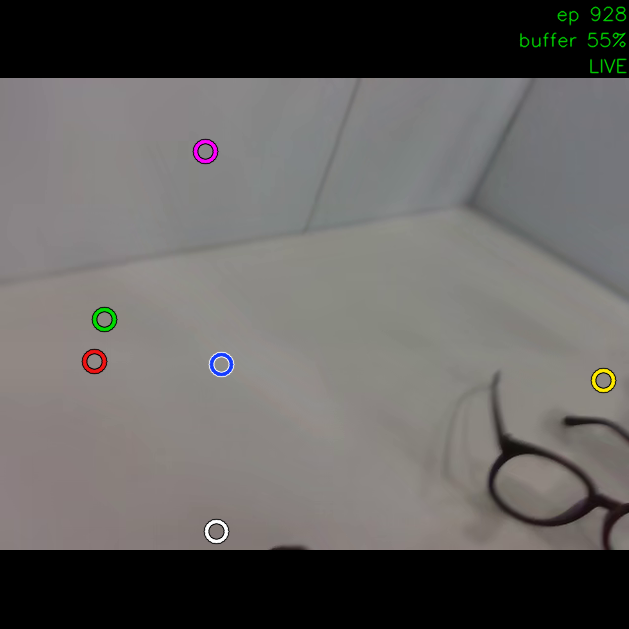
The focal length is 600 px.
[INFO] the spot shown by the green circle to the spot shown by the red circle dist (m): 0.05
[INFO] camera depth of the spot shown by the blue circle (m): 0.42
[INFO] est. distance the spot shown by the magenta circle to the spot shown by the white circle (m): 0.28
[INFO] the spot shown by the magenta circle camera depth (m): 0.45
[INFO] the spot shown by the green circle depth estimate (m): 0.41
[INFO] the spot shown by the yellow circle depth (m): 0.60
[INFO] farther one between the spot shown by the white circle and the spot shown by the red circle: spot shown by the red circle
